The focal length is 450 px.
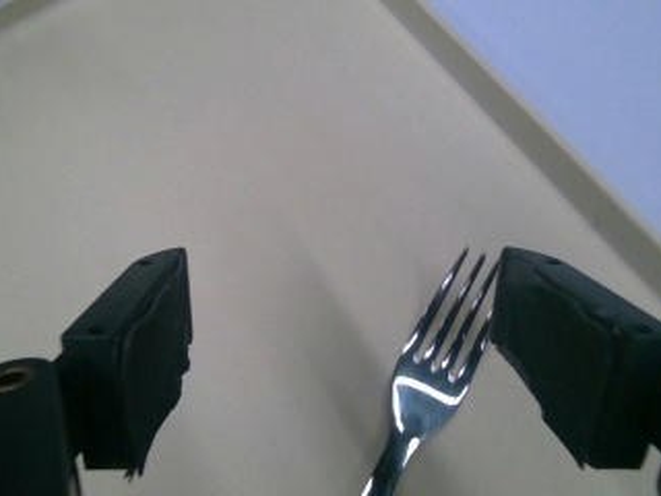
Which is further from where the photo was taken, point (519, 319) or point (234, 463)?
point (234, 463)

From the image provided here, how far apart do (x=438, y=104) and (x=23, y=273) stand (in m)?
0.20

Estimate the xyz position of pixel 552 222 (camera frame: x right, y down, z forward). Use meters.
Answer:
(0.086, -0.010, 0.180)

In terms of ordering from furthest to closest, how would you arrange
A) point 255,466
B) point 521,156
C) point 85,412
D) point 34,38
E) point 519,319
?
1. point 34,38
2. point 521,156
3. point 255,466
4. point 519,319
5. point 85,412

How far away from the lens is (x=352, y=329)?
6.71 inches

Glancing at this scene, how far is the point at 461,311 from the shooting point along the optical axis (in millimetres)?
171

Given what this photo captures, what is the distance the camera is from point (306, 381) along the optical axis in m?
0.16

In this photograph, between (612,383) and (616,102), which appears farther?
(616,102)

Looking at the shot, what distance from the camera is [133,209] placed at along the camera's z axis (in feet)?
0.64

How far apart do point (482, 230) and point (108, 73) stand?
0.658 ft

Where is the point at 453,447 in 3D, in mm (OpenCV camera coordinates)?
(41, 67, 154)

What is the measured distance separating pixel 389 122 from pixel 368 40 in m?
0.05

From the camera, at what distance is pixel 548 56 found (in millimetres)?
213

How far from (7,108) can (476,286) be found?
244 mm

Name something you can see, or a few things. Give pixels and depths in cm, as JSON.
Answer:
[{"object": "silver fork", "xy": [436, 342], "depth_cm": 16.7}, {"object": "beige plastic tray", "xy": [71, 135], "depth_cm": 21.3}]

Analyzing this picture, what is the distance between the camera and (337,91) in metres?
0.21

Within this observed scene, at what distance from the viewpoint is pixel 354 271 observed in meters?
0.18

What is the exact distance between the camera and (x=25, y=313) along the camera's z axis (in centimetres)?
18.0
